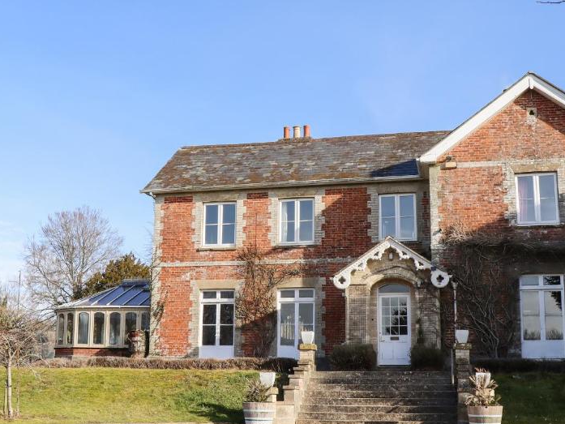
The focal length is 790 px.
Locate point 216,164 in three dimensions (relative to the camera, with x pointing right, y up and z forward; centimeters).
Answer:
(-248, 175, 2953)

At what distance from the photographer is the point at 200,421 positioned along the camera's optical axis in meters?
18.1

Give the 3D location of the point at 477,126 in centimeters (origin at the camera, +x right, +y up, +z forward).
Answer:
(600, 262, 2470)

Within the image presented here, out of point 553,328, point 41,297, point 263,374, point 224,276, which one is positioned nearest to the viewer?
point 263,374

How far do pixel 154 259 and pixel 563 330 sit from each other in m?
13.6

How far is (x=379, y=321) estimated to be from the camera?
2452cm

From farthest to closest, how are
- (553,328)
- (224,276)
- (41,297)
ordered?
(41,297), (224,276), (553,328)

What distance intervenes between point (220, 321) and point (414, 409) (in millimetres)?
10390

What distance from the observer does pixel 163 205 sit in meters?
28.4

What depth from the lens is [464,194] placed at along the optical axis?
2440cm

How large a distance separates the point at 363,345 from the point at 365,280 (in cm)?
250

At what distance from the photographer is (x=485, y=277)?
23.6 metres

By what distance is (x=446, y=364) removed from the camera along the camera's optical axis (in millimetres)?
22772

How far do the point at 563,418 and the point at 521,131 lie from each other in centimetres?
994

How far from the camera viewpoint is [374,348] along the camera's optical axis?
23.6 meters

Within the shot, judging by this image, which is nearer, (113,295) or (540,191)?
(540,191)

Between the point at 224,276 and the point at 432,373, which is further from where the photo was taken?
the point at 224,276

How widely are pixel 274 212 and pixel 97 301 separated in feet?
26.7

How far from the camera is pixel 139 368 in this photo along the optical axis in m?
24.3

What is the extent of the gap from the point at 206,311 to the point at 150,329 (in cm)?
207

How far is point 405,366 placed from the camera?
23.9 m

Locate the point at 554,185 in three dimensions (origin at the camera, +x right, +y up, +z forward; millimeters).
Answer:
(8151, 798, 24115)

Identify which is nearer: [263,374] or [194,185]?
[263,374]
